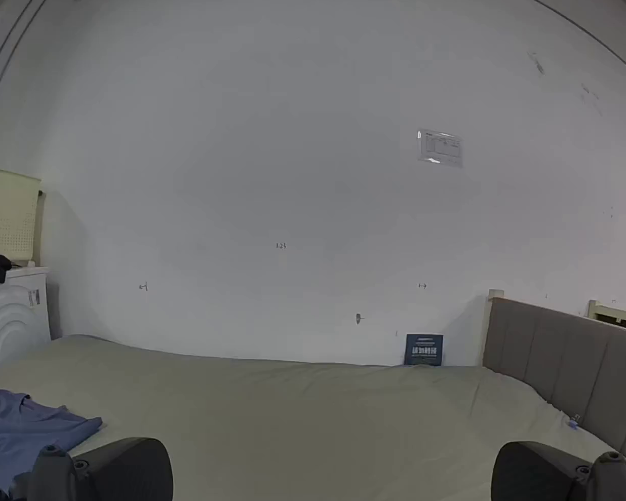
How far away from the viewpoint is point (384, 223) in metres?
1.171

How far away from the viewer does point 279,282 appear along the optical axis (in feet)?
3.809

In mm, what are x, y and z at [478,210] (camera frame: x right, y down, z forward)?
(741, -206, 1169)

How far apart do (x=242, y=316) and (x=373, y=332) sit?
1.803ft

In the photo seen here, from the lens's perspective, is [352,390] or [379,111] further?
[379,111]

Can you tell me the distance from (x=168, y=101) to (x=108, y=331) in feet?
3.792

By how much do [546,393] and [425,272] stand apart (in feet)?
2.253

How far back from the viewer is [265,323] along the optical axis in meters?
1.150

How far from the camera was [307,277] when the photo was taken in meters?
1.161

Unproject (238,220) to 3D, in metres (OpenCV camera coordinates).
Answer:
(-0.307, -0.129, 1.179)

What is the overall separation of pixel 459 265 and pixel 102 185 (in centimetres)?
175.5

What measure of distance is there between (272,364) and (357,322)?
387mm

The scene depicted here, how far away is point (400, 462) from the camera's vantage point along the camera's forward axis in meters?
0.447

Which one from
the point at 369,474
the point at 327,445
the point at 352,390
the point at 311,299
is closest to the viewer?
the point at 369,474

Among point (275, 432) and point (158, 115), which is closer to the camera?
point (275, 432)

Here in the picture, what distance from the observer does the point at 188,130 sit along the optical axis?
120.8 cm

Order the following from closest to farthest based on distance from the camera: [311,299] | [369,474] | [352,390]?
1. [369,474]
2. [352,390]
3. [311,299]

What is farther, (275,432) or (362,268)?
(362,268)

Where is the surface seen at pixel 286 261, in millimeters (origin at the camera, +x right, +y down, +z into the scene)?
(-108, 44, 1166)

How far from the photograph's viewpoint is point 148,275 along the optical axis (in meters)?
1.173

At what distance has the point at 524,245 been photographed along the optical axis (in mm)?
1157

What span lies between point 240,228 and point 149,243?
0.438m

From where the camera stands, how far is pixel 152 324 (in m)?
1.158
